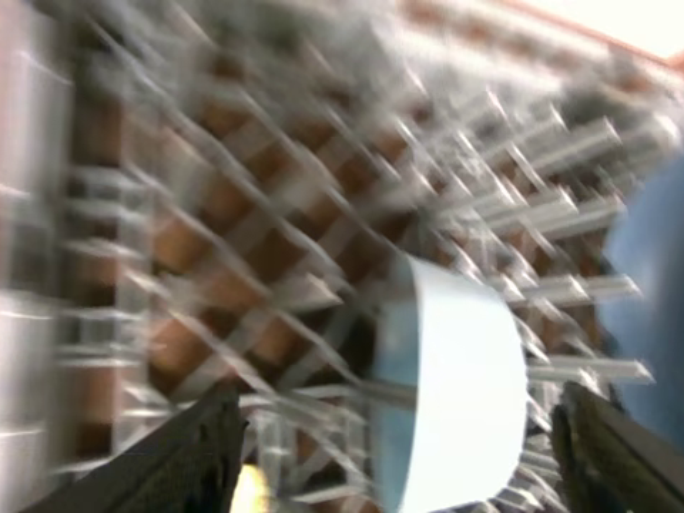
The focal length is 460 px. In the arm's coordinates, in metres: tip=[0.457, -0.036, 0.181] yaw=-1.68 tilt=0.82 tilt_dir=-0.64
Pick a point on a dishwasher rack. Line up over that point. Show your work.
Dishwasher rack: pixel (291, 140)
Going straight down, the gripper lands at: (233, 393)
Offset right in the picture ≈ 0.019 m
Offset up in the picture ≈ 0.147 m
Picture right, in the arm's axes = (cos(yaw), sin(yaw)) = (cos(-1.68), sin(-1.68)) = (-0.109, -0.994)
Picture up, in the arm's axes = (-sin(yaw), cos(yaw)) = (0.994, -0.109)
Move = offset right * picture right + offset up * picture up = 0.019 * (-0.109, -0.994) + 0.147 * (0.994, -0.109) = (0.144, -0.035) m
Target = tip + move = (0.457, -0.036) + (0.144, -0.035) = (0.601, -0.071) m
Length of the move = sqrt(0.144^2 + (-0.035)^2) = 0.148 m
Lined up already (within 0.02 m)? 0.148 >= 0.02, so no
